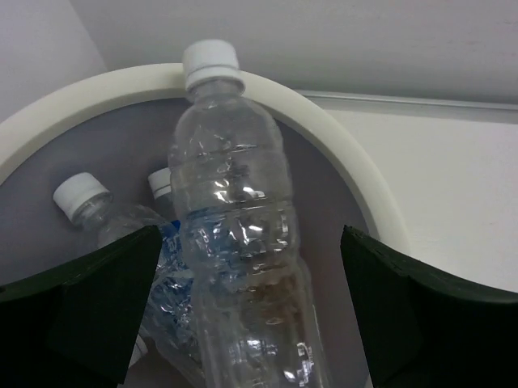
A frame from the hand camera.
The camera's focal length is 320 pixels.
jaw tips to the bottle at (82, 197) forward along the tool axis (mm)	54
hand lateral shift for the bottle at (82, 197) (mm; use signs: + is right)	-114
